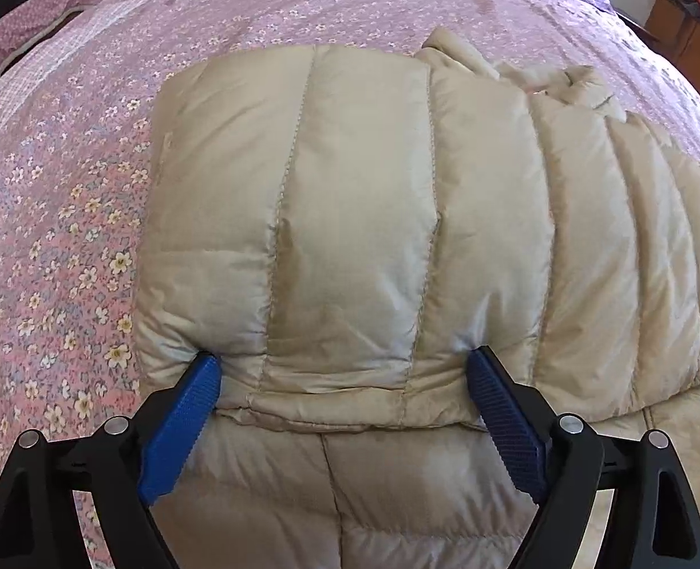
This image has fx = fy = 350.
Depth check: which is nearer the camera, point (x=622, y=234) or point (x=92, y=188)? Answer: point (x=622, y=234)
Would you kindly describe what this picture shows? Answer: Two gripper fingers are at the edge of a folded, beige padded garment lying on a floral bedspread.
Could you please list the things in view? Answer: A beige quilted puffer garment, a pink floral cloth, and two black gripper jaws with blue pads are in view.
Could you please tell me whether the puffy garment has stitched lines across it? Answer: Yes, it does.
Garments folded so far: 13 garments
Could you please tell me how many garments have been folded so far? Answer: So far, 13 garments have been folded.
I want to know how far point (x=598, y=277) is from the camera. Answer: 10.2 centimetres
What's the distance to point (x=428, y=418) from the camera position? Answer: 10.0 centimetres
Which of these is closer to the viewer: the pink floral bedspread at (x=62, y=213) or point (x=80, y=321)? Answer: point (x=80, y=321)
